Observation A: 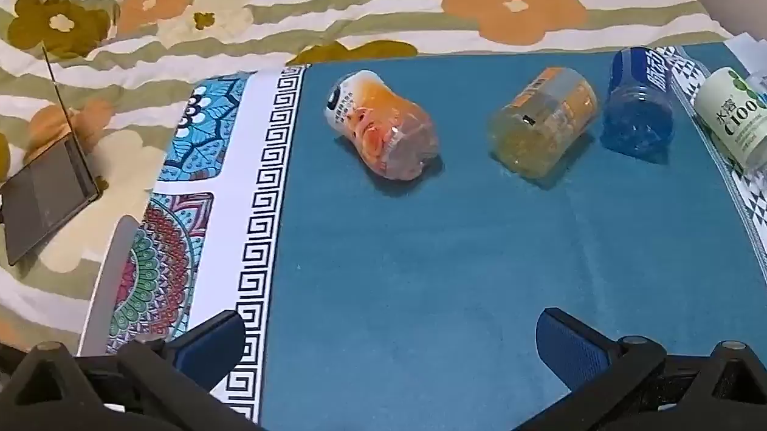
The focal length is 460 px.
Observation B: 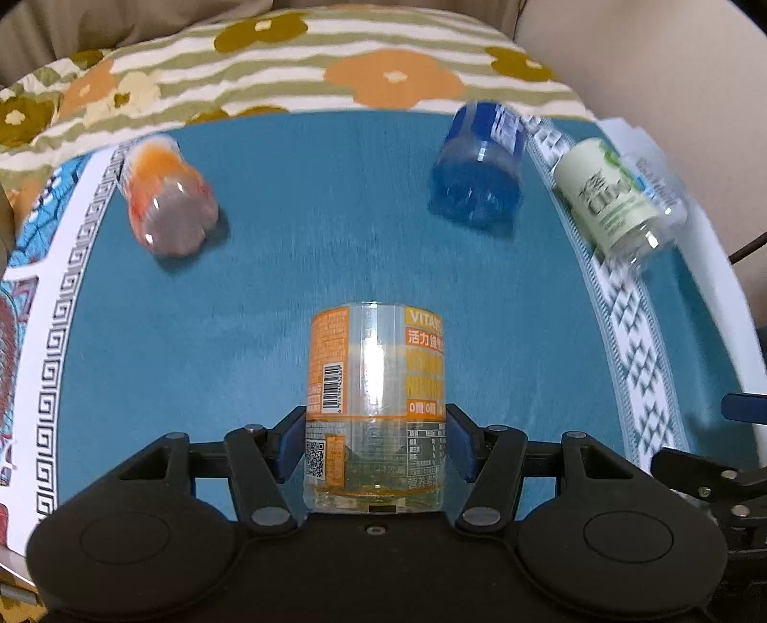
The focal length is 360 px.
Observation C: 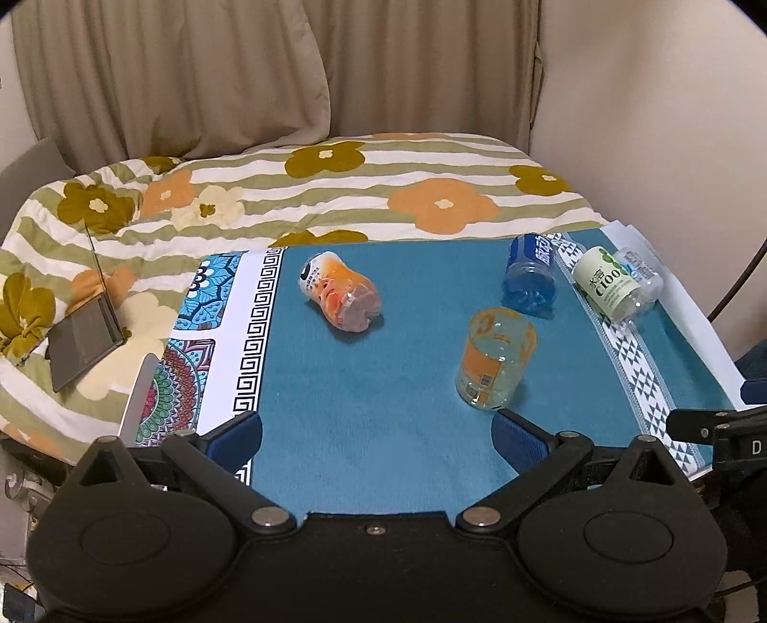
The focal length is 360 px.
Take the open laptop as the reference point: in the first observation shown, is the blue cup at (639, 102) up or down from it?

Up.

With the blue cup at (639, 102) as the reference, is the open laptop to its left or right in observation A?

Left.

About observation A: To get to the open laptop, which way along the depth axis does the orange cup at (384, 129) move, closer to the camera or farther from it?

Farther.

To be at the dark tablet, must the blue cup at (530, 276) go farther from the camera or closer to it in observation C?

Farther.

